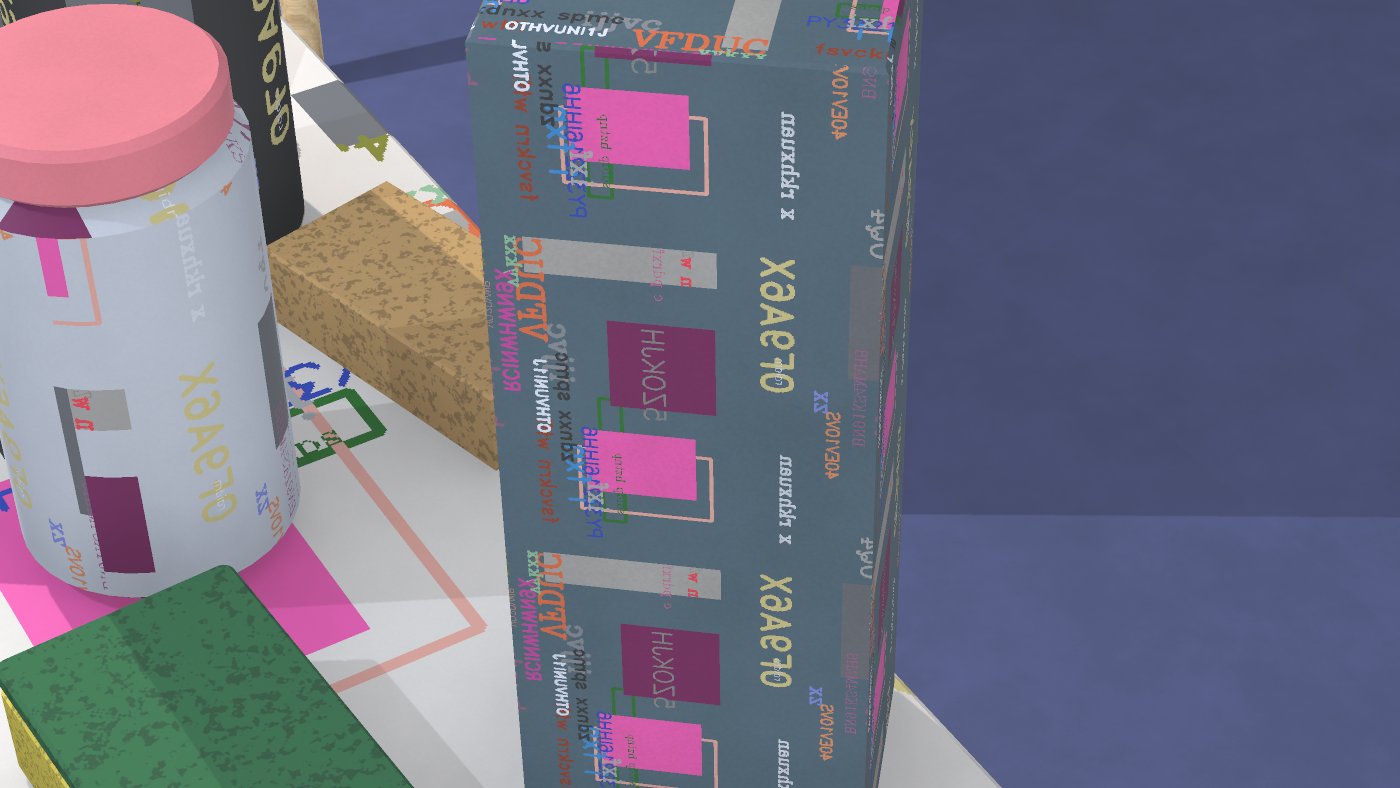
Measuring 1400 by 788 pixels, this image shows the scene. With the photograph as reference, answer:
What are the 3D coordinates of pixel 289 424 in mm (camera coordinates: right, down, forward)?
(-102, 8, 686)

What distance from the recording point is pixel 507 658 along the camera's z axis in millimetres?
663

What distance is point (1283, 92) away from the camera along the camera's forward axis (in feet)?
6.90

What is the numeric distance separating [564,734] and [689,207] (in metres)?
0.14

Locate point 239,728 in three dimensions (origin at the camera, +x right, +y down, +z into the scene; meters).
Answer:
(-0.100, 0.073, 0.601)

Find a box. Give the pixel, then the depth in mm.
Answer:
(396, 308), 730 mm

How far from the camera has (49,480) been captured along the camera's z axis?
2.149ft

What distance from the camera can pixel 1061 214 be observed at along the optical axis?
1.99 metres

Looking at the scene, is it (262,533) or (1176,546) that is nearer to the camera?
(262,533)

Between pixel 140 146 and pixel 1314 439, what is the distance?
1300mm

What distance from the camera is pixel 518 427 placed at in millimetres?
534

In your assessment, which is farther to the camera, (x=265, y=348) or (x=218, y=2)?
(x=218, y=2)

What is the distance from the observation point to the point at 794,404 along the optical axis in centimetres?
51.9

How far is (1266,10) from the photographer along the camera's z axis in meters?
2.20

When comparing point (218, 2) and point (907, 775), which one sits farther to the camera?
point (218, 2)

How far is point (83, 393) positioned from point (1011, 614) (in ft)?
3.58

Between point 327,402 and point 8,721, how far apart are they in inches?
5.75

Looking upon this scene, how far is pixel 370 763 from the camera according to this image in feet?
1.94
